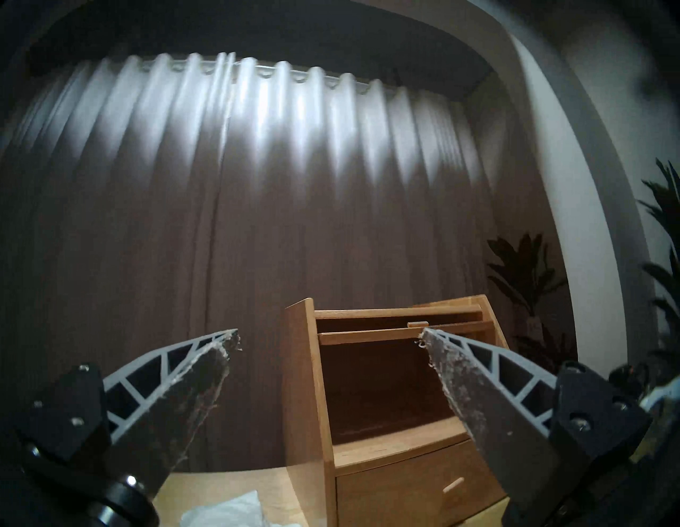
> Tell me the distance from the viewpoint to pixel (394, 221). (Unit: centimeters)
Around 152.4 cm
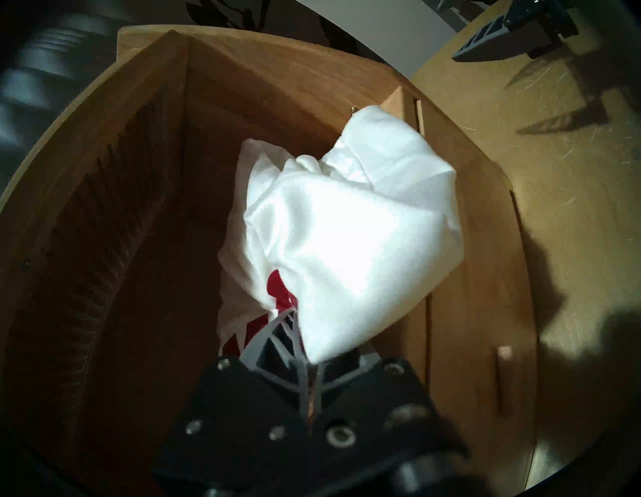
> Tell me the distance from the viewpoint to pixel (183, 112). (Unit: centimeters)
Around 21.2 cm
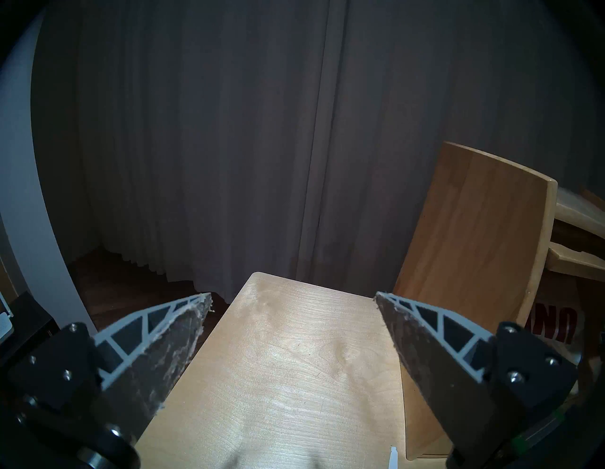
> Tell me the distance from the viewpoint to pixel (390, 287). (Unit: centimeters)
Around 119.0 cm
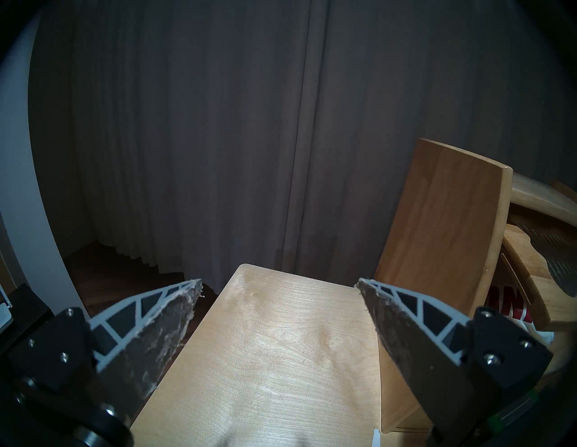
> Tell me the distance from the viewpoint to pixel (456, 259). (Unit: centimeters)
Around 24.0 cm
